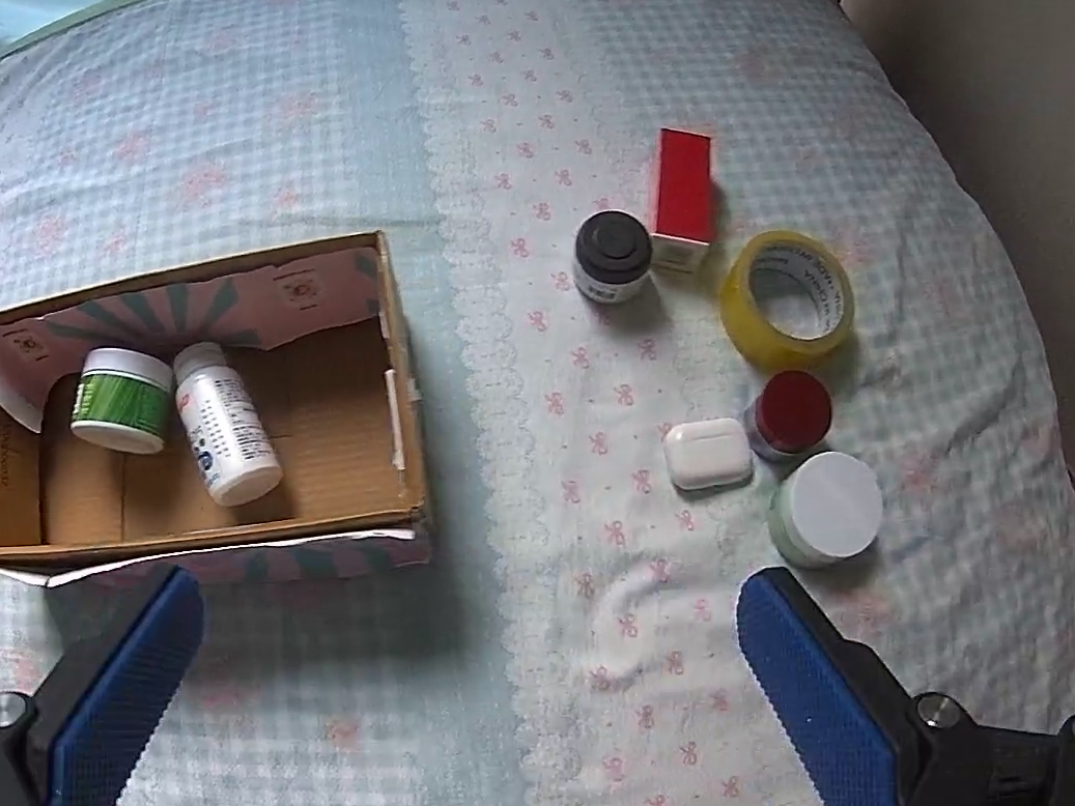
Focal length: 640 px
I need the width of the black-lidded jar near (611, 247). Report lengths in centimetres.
About 5.0 cm.
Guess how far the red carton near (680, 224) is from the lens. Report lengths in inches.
About 16.4 in.
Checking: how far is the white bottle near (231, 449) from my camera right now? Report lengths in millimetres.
About 369 mm.
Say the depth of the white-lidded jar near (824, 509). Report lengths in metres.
About 0.338 m.
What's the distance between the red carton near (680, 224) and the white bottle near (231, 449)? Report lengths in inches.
About 13.1 in.
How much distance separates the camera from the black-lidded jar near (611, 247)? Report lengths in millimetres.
About 404 mm.
